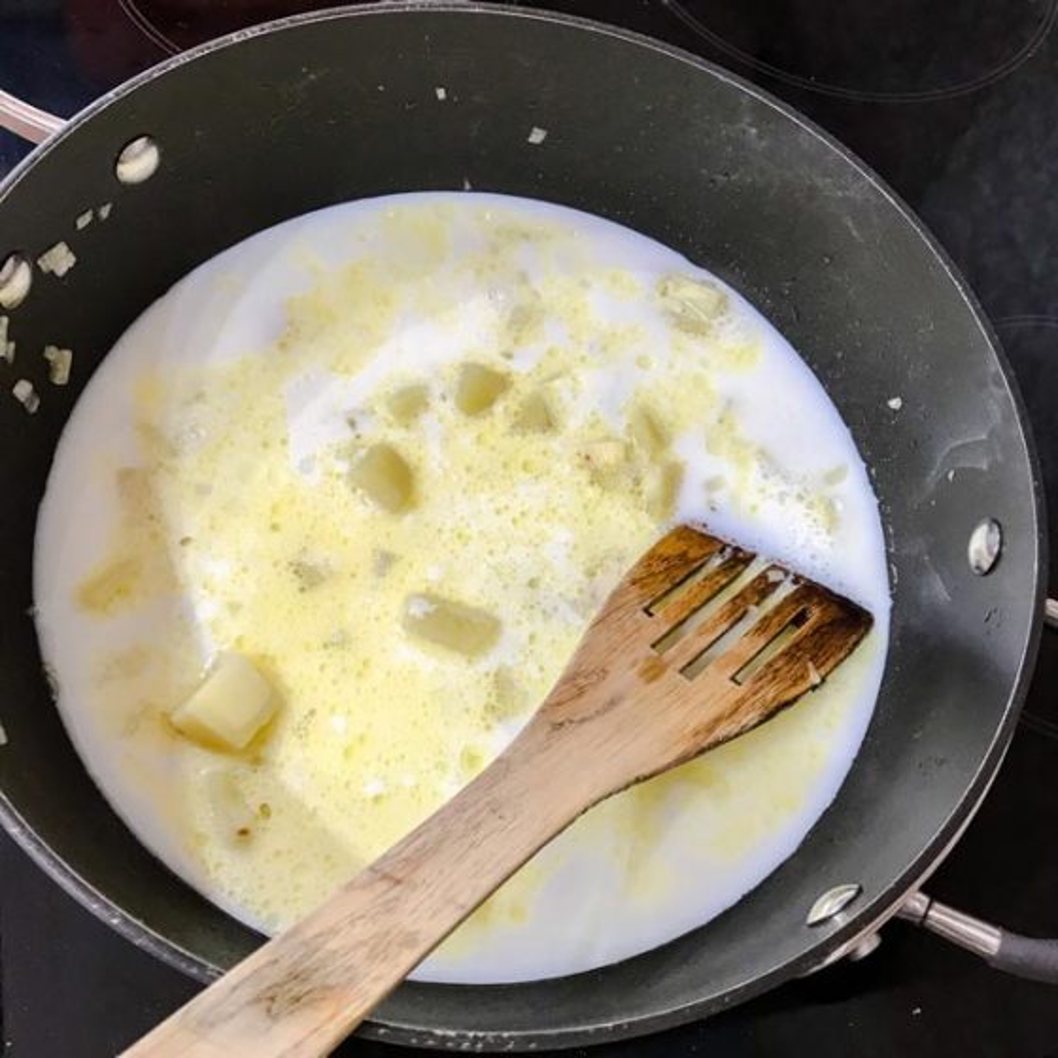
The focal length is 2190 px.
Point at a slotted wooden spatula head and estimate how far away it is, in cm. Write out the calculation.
Location: (699, 654)
Opposite edges: (545, 722), (828, 590)
Span in pixels = √((828 - 545)² + (722 - 590)²) = 312 px
True span ≈ 8.3 cm
Distance from the camera = focal length · true span / span in pixels = 2190 · 8.3 / 312 = 58.3 cm
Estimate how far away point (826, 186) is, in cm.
61.2
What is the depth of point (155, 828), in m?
0.593
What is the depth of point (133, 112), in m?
0.590
